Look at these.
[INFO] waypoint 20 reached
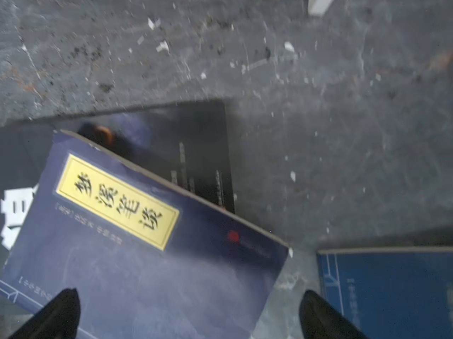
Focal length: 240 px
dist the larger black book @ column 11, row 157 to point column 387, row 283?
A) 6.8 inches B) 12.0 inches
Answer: B)
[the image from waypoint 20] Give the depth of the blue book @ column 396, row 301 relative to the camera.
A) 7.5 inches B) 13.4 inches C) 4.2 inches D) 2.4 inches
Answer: A)
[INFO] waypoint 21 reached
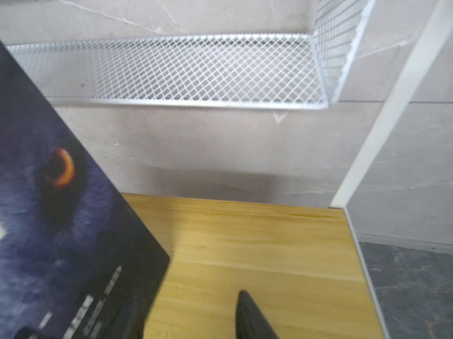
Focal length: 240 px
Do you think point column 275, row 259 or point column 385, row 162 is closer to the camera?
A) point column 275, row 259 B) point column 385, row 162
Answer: A)
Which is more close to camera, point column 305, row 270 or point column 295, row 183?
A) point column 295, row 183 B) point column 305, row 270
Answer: B)
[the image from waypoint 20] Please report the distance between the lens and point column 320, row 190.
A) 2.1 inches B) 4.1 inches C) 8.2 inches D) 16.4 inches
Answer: C)
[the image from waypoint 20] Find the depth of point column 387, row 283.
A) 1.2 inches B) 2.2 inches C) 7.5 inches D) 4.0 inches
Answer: C)
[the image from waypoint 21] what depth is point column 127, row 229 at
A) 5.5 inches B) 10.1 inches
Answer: A)
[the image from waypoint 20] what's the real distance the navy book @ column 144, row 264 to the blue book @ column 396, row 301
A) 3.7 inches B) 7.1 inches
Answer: B)
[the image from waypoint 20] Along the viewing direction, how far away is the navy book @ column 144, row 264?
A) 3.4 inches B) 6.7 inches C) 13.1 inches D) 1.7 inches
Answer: B)
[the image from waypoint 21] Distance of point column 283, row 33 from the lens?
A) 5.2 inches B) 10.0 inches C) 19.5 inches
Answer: B)
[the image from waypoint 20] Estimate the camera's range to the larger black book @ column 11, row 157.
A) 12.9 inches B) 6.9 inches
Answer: B)
